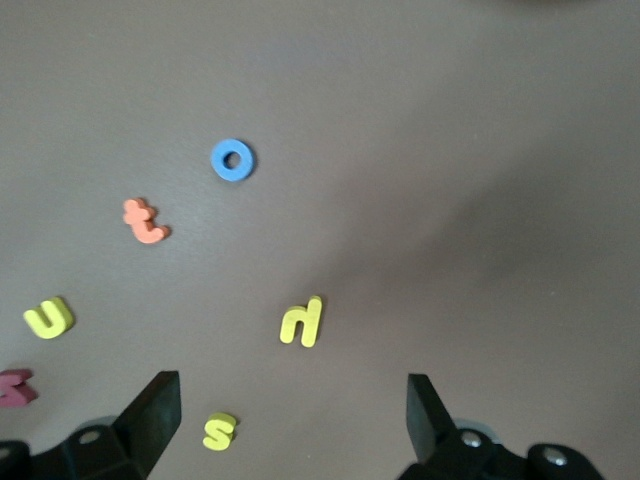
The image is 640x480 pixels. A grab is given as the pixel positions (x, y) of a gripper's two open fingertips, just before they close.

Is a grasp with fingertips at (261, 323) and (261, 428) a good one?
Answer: No

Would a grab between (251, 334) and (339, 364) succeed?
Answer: No

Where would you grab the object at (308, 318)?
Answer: [[254, 312], [347, 329]]

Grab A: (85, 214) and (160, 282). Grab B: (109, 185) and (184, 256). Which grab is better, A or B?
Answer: B

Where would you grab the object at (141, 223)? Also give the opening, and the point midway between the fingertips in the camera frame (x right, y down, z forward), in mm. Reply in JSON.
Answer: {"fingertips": [[124, 238], [169, 204]], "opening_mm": 38, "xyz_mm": [-113, -13, 248]}

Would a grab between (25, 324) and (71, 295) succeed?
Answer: Yes

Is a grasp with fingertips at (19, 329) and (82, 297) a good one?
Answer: Yes

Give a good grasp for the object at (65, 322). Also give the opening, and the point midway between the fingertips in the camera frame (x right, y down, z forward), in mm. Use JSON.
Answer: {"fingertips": [[27, 332], [80, 303]], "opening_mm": 46, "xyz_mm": [-184, 52, 262]}

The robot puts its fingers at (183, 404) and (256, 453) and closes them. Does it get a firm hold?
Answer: Yes

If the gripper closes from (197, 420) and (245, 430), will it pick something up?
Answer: Yes

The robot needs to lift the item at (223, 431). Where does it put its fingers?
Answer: [[192, 423], [249, 435]]

